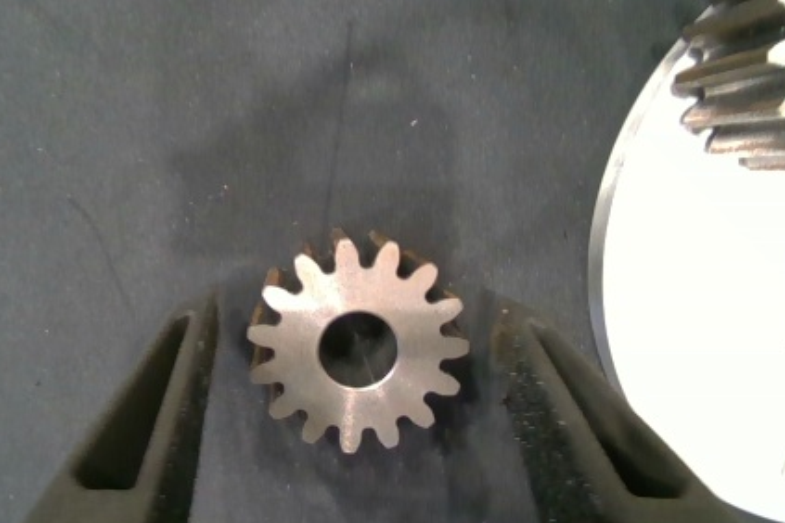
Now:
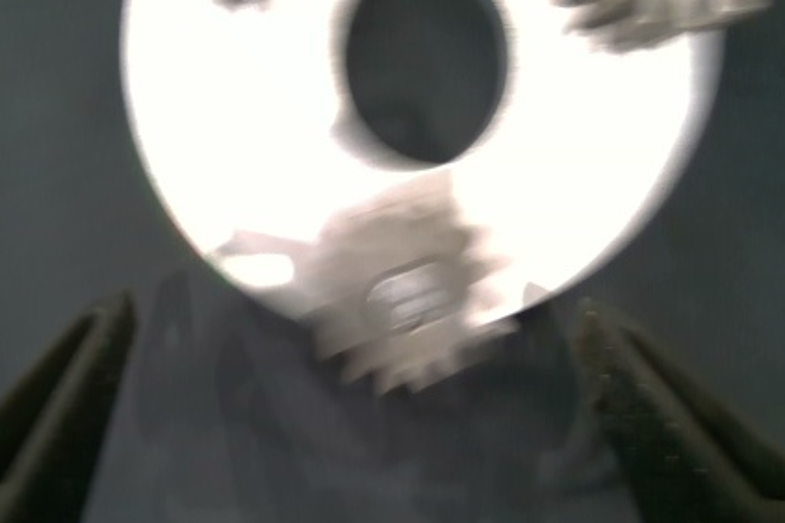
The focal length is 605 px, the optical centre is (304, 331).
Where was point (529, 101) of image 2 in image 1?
out of view
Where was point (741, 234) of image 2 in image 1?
out of view
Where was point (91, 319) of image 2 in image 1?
on the gripper
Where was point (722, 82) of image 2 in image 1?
out of view
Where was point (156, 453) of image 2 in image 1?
out of view
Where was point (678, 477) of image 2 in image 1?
on the gripper
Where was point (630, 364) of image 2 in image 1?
on the gripper
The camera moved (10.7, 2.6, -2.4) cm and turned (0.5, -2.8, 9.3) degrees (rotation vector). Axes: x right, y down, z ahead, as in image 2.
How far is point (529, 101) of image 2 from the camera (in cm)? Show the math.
Same point in image 1: out of view, so can't triangulate
Depth ≈ 15.0 cm
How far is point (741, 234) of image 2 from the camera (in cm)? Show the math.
Same point in image 1: out of view, so can't triangulate
Depth ≈ 16.4 cm
